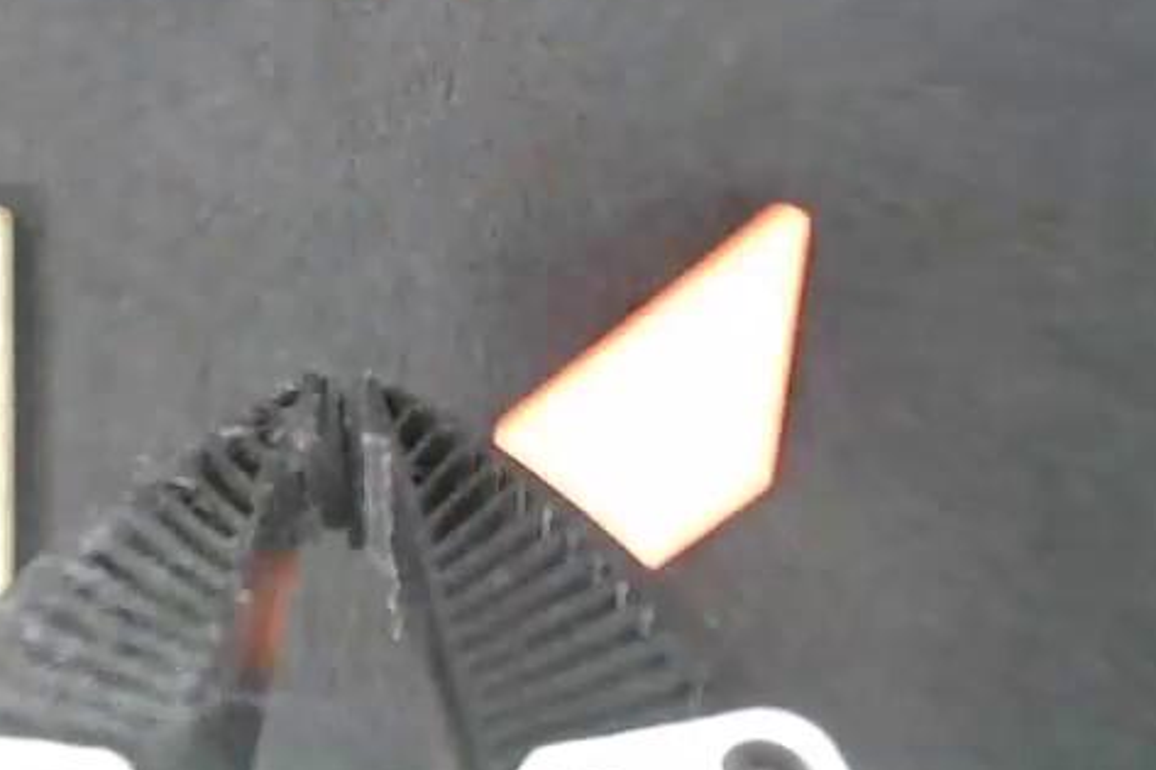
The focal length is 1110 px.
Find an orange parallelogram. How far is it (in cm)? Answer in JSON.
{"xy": [675, 399], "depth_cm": 14.7}
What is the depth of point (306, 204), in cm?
15.1
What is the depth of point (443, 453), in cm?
11.7
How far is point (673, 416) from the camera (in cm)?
14.7
